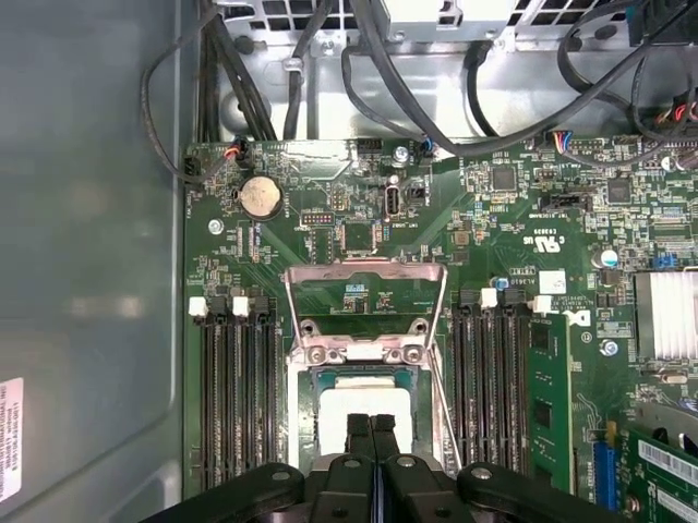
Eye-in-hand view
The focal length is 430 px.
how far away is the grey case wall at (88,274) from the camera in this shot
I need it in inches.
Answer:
about 5.6 inches
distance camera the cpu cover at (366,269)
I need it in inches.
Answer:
about 8.3 inches
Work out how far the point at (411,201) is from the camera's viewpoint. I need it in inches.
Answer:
about 8.4 inches
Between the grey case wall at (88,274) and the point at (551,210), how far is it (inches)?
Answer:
about 8.0 inches
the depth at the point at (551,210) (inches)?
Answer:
about 8.5 inches
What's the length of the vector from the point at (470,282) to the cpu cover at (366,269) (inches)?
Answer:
about 2.1 inches
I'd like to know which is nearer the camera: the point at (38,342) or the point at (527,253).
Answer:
the point at (38,342)
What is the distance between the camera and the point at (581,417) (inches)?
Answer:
about 8.3 inches
